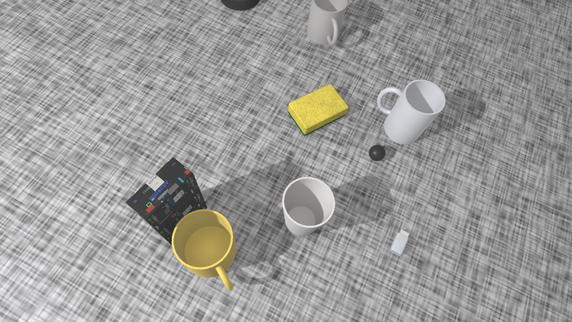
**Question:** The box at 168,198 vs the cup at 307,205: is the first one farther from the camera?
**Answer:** No

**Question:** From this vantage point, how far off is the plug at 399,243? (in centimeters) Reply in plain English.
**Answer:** About 64.9 centimetres from the camera.

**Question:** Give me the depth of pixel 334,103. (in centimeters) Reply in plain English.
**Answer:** Roughly 74.0 centimetres.

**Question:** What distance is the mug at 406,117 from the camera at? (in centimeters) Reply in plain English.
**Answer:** Estimated at 67.5 centimetres.

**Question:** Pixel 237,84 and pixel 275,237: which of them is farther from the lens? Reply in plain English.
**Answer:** Pixel 237,84 is the farther one.

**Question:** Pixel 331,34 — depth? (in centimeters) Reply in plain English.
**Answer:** The depth is 81.9 centimetres.

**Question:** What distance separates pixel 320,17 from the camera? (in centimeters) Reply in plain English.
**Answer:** 77.8 centimetres or so.

